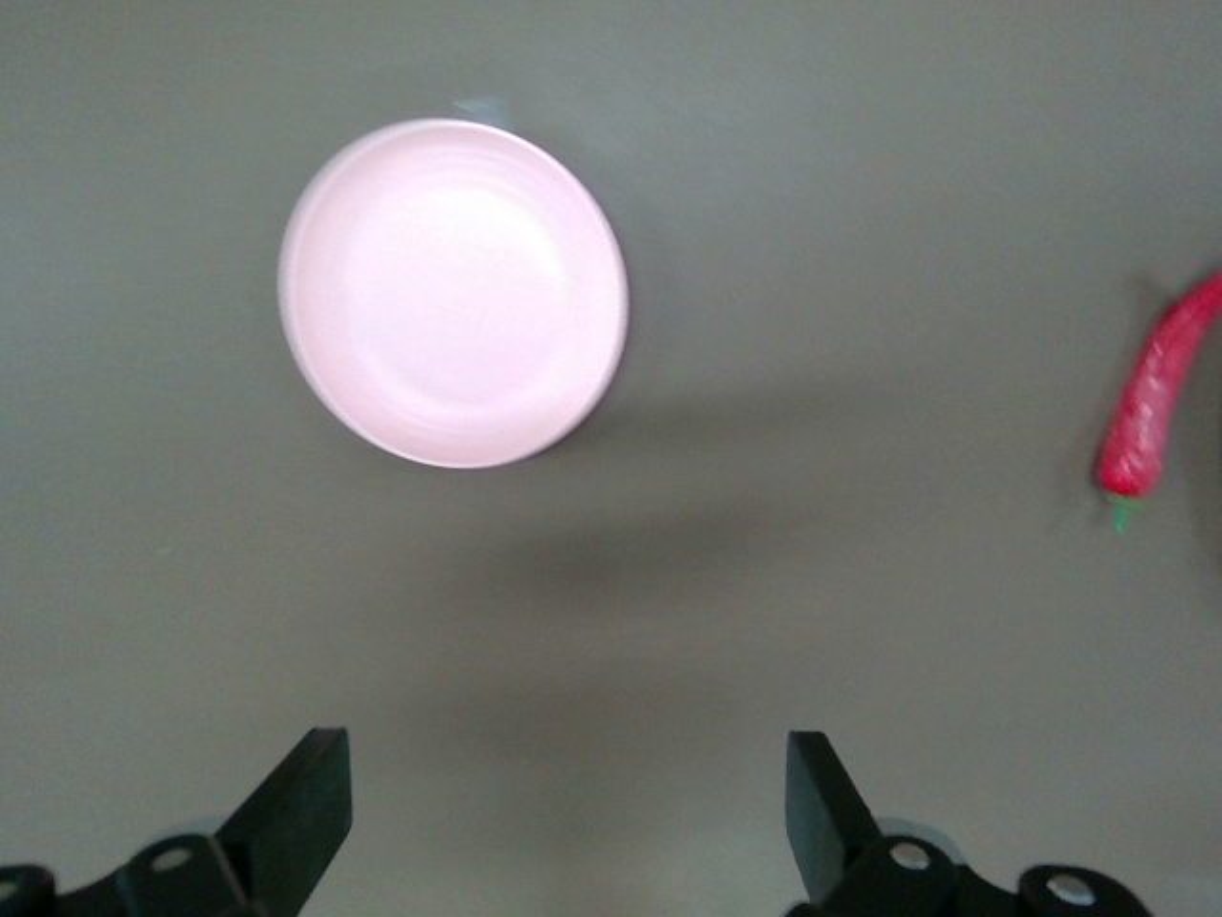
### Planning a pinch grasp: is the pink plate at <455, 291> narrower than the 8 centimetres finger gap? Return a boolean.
false

